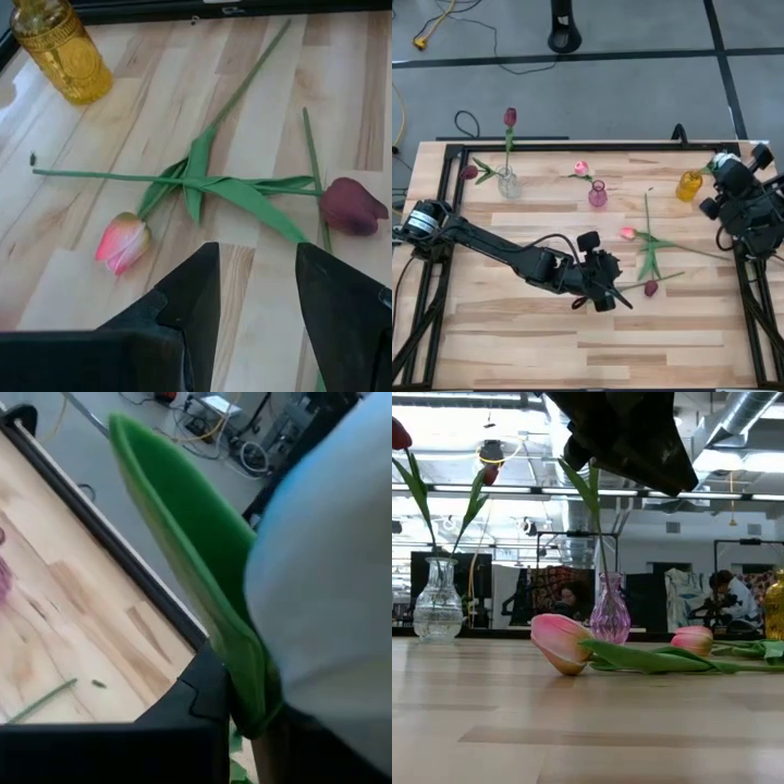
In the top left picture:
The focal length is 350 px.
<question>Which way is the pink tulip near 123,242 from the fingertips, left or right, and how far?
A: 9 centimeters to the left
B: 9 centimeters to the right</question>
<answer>A</answer>
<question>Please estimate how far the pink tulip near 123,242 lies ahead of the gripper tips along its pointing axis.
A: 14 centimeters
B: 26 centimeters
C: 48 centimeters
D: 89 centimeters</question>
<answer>A</answer>
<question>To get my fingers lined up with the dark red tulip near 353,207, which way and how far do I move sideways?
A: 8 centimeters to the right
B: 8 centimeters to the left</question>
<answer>A</answer>
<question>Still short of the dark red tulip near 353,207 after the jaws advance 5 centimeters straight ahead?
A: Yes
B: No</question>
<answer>A</answer>
